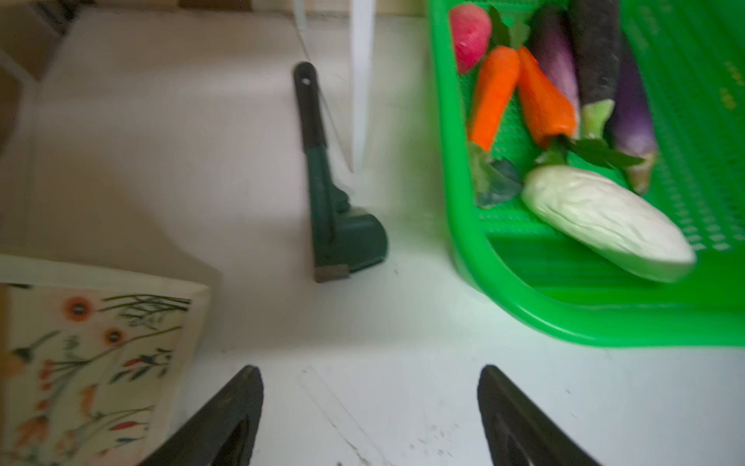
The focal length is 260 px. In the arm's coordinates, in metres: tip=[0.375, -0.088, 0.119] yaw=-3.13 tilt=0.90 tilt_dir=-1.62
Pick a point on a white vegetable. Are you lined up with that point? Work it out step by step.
White vegetable: pixel (604, 225)
Spot straight below the gripper: (358, 372)
Offset right in the image ≈ 0.179 m
Offset up in the image ≈ 0.089 m
Image right, in the arm's axes = (cos(yaw), sin(yaw)) = (cos(-3.13), sin(-3.13)) = (-1.000, -0.012)
Image up, in the arm's axes = (-sin(yaw), cos(yaw)) = (0.012, -1.000)
Move = offset right × image right + offset up × image up = 0.179 × (-1.000, -0.012) + 0.089 × (0.012, -1.000) = (-0.178, -0.091) m
Goal = tip + move = (0.375, -0.088) + (-0.178, -0.091) = (0.197, -0.179) m
Distance to move = √((-0.178)² + (-0.091)²) = 0.200 m
Lined up (within 0.02 m)? 0.200 ≥ 0.02, so no
